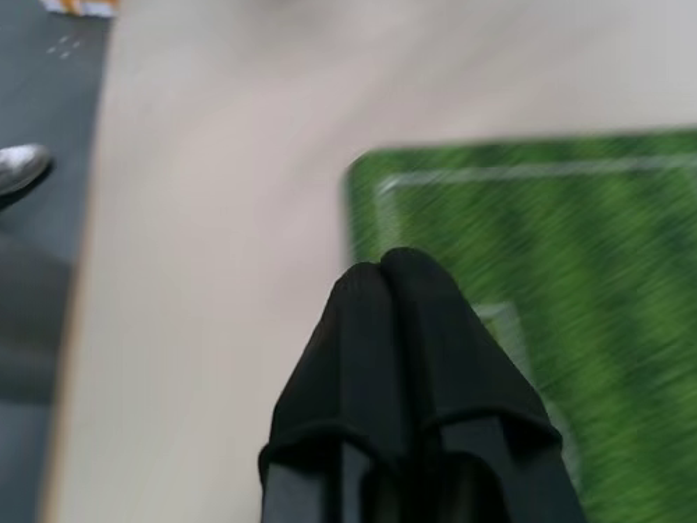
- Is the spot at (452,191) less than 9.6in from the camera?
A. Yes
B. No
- A. Yes
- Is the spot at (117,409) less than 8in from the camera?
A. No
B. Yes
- B. Yes
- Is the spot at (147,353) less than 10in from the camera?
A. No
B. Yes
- B. Yes
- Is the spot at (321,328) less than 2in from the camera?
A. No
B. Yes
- A. No
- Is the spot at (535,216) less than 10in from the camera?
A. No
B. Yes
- B. Yes
